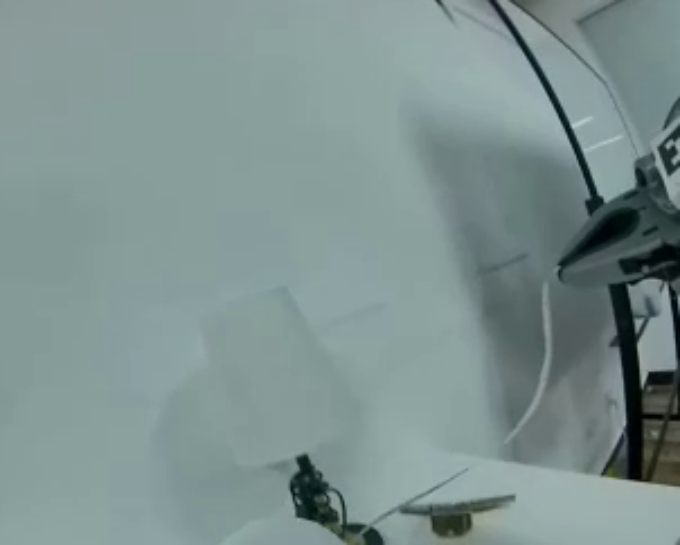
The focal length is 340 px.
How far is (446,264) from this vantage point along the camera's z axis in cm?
80.8

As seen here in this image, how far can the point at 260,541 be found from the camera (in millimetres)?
79

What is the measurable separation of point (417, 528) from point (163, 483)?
378 millimetres

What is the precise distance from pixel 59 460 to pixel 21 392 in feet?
0.340

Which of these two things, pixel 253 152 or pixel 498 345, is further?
pixel 498 345

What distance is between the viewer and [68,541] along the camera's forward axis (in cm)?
25.9

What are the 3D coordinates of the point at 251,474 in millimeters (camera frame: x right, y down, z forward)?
(-128, 290, 424)

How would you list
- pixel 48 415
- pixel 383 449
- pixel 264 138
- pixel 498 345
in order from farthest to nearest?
1. pixel 498 345
2. pixel 264 138
3. pixel 383 449
4. pixel 48 415

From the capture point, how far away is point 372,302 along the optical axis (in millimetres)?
648

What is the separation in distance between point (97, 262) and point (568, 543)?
0.707m

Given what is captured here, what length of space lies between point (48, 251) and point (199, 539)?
0.468 metres

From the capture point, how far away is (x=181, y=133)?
55.5 centimetres

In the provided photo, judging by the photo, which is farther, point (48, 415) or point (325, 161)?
point (325, 161)

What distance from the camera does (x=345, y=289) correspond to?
62.2 centimetres

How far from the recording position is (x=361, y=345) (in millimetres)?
604

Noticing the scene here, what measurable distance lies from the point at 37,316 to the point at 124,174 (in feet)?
0.817

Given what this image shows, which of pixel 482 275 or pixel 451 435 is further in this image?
pixel 482 275

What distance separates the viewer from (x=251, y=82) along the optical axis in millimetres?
677

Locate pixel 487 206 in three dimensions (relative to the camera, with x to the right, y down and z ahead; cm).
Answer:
(41.3, -20.0, 99.4)

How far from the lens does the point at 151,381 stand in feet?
1.311

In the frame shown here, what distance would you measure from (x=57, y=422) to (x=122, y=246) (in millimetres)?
261

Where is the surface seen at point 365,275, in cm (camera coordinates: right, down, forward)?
(4.8, 0.5, 66.0)

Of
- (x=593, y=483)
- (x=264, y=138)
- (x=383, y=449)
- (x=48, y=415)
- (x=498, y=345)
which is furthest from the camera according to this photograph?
(x=498, y=345)
